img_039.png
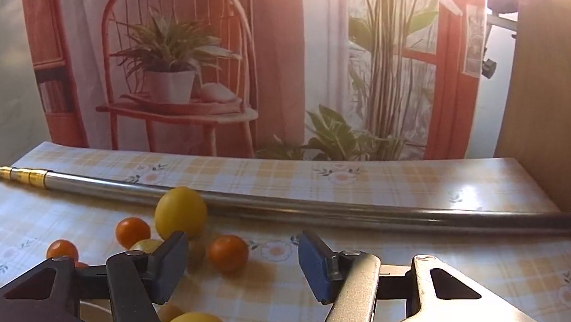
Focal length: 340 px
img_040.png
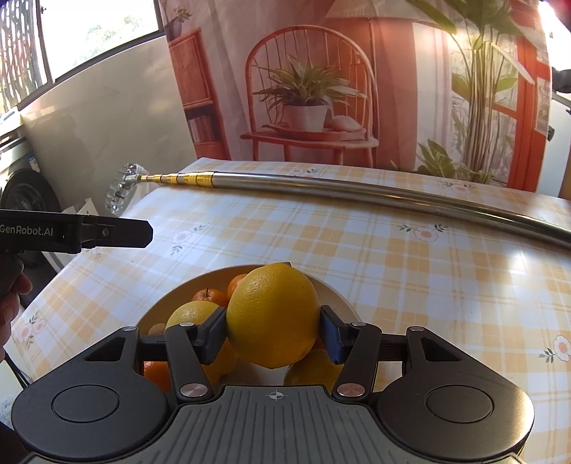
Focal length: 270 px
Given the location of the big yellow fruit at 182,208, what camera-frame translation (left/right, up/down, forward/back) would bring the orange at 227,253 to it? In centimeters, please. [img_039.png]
Left 4.6 centimetres / up 3.7 centimetres / forward 2.8 centimetres.
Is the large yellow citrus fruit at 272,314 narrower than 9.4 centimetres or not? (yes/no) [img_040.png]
Yes.
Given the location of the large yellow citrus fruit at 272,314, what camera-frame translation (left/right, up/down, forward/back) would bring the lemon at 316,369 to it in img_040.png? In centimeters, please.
Left 2.2 centimetres / up 3.1 centimetres / back 0.8 centimetres.
